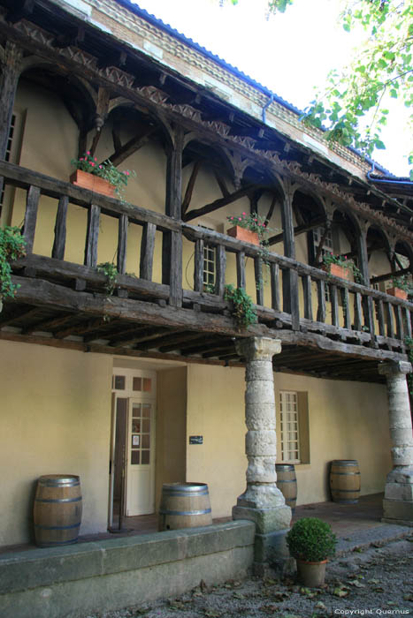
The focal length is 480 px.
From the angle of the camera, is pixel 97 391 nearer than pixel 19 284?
No

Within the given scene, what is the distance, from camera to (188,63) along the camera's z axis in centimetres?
1109

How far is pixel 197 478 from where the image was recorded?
827 centimetres

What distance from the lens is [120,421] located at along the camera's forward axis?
9336mm

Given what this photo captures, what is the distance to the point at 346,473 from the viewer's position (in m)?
10.4

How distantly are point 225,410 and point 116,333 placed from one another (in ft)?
10.3

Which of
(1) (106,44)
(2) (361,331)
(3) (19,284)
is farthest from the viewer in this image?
(2) (361,331)

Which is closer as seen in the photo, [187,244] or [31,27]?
[31,27]

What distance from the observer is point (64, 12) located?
4.92m

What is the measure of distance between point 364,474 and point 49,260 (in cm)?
1032

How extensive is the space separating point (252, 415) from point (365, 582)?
89.9 inches

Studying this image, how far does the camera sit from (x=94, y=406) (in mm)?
7246

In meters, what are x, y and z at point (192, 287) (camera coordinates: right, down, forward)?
(-0.25, -0.38, 8.35)

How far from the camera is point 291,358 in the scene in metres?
9.05

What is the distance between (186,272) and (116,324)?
8.13 feet

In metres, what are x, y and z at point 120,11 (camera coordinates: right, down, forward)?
(-1.80, -6.24, 9.99)

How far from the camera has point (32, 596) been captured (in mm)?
3830

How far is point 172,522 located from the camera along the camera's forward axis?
18.1ft

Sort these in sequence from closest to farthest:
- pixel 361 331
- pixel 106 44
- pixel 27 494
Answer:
pixel 106 44 < pixel 27 494 < pixel 361 331

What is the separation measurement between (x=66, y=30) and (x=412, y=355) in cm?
786

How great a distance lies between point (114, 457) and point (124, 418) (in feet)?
2.71

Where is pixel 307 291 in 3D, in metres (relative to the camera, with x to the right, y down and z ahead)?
(1.56, -0.27, 7.36)

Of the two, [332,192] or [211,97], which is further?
[332,192]
